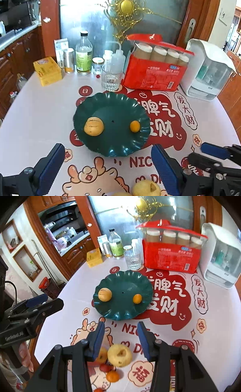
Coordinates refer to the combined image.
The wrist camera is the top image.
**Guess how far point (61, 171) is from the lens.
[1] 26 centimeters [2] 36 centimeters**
[1] 26 centimeters

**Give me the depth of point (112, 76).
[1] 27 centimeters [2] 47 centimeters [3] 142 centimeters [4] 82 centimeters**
[2] 47 centimeters

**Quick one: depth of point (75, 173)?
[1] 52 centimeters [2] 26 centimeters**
[2] 26 centimeters

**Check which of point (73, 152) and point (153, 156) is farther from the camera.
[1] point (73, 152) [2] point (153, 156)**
[1] point (73, 152)

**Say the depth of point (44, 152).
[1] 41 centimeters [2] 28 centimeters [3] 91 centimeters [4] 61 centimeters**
[2] 28 centimeters

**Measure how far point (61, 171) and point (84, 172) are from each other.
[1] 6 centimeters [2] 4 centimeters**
[1] 6 centimeters

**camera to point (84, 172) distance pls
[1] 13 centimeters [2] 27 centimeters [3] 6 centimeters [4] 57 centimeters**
[2] 27 centimeters

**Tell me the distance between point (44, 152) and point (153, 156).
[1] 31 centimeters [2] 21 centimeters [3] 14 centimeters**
[1] 31 centimeters

